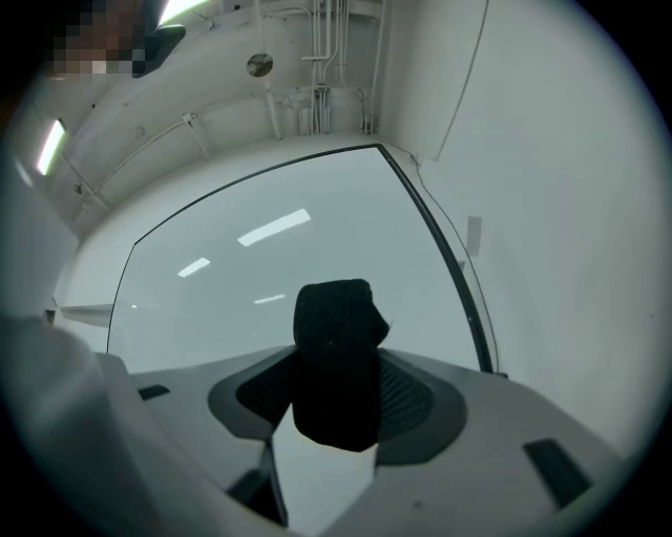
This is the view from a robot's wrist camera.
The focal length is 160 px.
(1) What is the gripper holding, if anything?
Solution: The gripper is holding a black, block-like object that looks like an eraser.
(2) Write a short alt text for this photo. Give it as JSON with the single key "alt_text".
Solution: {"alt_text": "Fisheye view from a gripper holding a dark object in front of a black-framed whiteboard, with ceiling lights and pipes above"}
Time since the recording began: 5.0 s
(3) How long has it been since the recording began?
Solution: It has been 5.0 s since the recording began.
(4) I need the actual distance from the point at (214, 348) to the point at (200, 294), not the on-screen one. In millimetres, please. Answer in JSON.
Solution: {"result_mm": 113}
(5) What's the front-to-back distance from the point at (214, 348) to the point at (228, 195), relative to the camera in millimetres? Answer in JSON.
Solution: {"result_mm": 178}
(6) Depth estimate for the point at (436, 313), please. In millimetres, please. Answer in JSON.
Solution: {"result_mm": 184}
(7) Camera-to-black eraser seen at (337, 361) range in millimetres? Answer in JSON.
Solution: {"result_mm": 96}
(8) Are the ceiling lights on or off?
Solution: They are on.
